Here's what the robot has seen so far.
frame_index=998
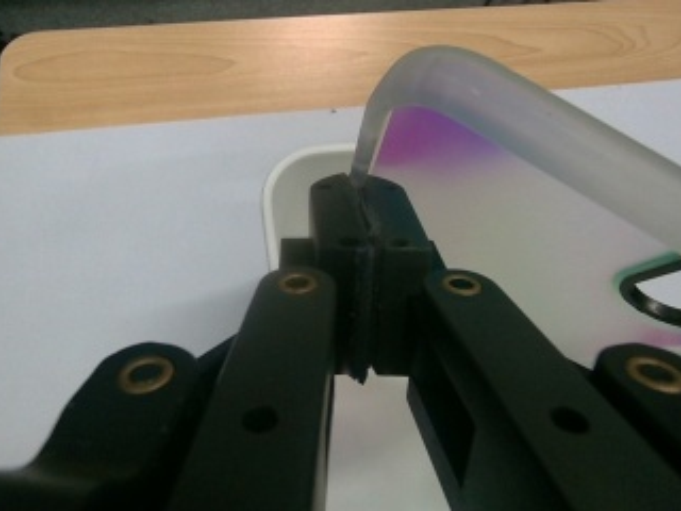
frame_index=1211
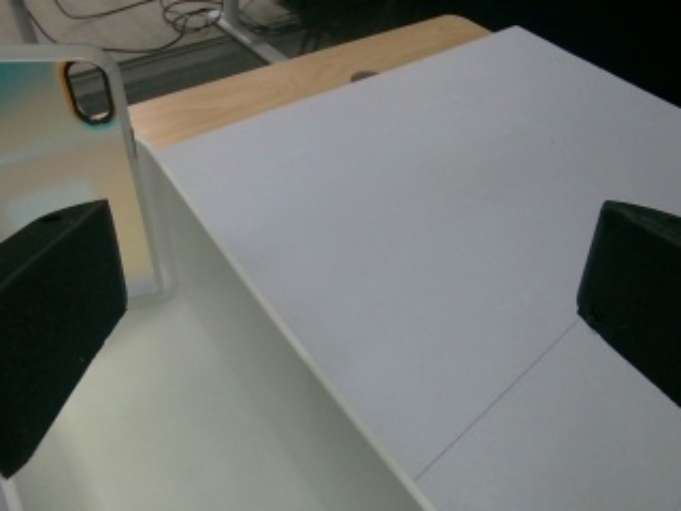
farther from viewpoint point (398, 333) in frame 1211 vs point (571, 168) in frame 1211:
point (571, 168) in frame 1211
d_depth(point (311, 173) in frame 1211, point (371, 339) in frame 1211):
0.091 m
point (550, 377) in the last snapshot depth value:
0.280 m
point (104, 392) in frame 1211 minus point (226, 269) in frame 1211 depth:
0.043 m
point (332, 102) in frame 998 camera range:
0.310 m
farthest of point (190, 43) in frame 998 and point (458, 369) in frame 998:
point (190, 43) in frame 998
